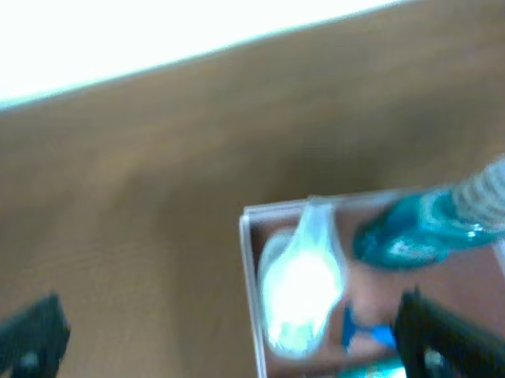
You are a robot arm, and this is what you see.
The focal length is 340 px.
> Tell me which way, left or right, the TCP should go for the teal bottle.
right
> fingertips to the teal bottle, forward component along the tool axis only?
approximately 10.9 centimeters
